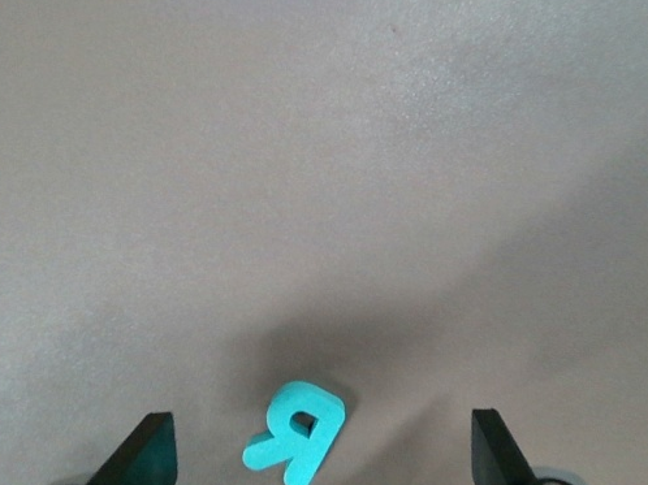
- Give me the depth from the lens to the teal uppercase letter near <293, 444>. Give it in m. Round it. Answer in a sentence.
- In camera coordinates, the teal uppercase letter near <293, 444> has a depth of 0.17 m.
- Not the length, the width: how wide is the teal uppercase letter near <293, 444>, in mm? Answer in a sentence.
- The teal uppercase letter near <293, 444> measures 24 mm across.
